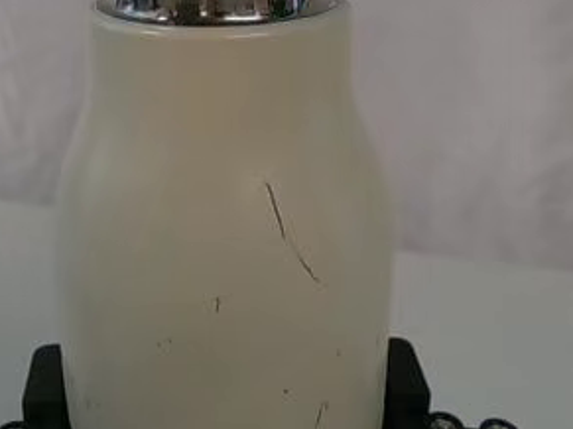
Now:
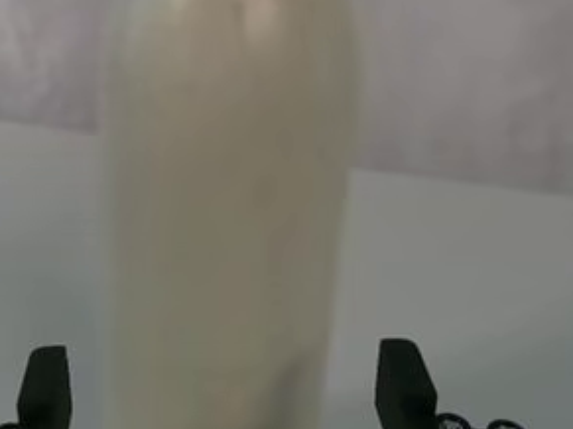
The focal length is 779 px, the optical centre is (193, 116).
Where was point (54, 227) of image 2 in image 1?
[35, 337]
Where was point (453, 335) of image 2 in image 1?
out of view
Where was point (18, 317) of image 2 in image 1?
out of view
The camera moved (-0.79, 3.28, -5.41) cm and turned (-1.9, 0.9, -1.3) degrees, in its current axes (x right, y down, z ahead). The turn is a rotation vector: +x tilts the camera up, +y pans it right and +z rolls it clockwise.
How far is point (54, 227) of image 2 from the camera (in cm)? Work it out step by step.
Match in image 1: (35, 337)
Lens distortion: small
Corrected for the turn = (35, 337) rotated by (1.9, -0.9, 1.3) degrees = (19, 306)
Disparity in y = 306 − 227 = 79 px
Pixels from centre = 306 − 116 = 190 px
Depth = (focal length × move down − pixels from centre × move ahead) / disparity = (779 × 3.28 − 190 × (-5.41)) / 79 = (2555.12 − (-1027.9)) / 79 = 3583.02 / 79 = 45.4 cm
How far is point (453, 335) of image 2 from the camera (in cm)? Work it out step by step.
Match in image 1: out of view, so can't triangulate
Depth ≈ 36.0 cm
